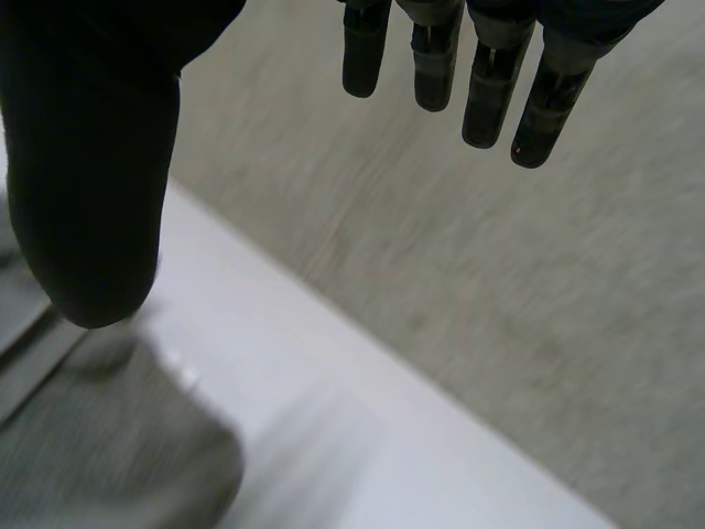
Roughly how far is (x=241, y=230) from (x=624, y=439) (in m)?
0.703

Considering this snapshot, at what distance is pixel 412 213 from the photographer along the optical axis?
2.272 ft

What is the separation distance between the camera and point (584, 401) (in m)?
0.632

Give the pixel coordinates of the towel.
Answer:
[99,452]

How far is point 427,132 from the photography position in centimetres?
66.7

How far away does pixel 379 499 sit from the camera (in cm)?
46.5

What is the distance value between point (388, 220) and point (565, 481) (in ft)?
1.589

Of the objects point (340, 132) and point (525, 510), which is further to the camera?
point (340, 132)

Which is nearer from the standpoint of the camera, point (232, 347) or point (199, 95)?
point (232, 347)

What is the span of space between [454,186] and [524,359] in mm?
284

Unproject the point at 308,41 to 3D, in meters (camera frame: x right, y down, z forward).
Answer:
(-0.066, -0.365, 0.719)

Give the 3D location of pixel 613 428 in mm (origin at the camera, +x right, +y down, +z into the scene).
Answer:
(383, 242, 622)

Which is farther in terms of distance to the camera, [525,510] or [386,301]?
[386,301]

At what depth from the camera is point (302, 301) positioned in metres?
0.726

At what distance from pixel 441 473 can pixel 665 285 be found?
0.389m

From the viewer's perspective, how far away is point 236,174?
809 millimetres

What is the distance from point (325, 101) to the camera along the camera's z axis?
2.373 ft

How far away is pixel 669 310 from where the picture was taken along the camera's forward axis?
578mm
